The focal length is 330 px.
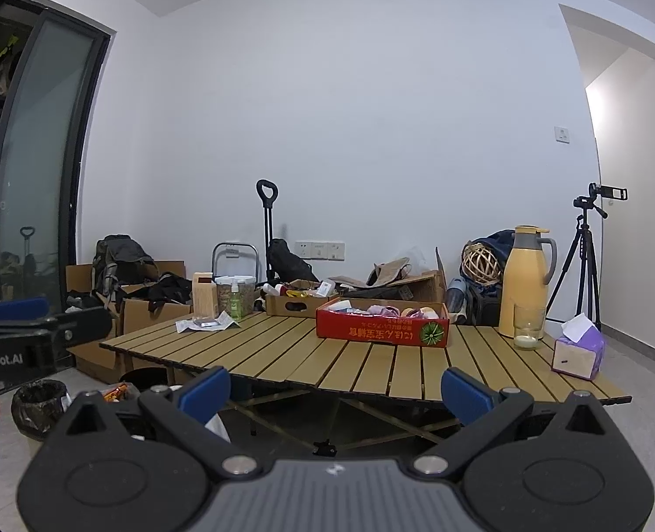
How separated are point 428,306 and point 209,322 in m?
0.64

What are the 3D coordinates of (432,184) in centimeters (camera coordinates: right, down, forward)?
(49.1, -39.2, 145.7)

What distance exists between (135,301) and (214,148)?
1000mm

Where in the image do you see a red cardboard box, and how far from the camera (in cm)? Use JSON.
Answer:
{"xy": [382, 327], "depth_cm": 74.0}

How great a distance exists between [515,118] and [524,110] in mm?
79

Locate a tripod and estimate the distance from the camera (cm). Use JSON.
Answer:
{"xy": [586, 257], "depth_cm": 103.2}

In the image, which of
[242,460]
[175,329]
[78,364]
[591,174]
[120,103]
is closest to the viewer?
[242,460]

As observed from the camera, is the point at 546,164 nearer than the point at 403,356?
No

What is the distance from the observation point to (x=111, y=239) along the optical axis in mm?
1643

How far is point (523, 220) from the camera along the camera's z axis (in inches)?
52.97

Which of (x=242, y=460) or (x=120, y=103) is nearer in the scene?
(x=242, y=460)

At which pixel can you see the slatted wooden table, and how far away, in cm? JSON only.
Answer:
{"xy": [292, 349], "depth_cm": 69.9}

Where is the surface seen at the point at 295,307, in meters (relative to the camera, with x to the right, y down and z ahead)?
(-0.100, 0.130, 1.019)

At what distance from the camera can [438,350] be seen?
27.09 inches

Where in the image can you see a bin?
[38, 408]

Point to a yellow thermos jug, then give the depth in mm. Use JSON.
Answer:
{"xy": [526, 279], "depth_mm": 731}

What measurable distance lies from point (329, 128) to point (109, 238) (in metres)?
1.42

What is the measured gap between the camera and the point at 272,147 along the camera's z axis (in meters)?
1.65

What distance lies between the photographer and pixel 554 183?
50.79 inches

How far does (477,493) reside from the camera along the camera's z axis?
41 mm

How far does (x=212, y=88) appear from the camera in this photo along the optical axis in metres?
1.72

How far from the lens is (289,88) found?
1.61m

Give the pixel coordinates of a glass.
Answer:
(529, 327)
